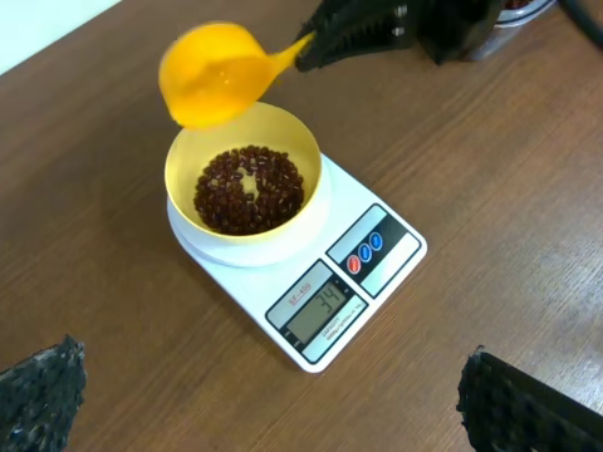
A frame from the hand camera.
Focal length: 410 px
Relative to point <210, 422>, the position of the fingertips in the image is higher.
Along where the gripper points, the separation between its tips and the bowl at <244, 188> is 26 cm.
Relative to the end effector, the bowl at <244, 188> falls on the left.
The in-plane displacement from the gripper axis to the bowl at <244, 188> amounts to 3 cm left and 5 cm down.
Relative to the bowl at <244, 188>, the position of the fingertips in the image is lower.
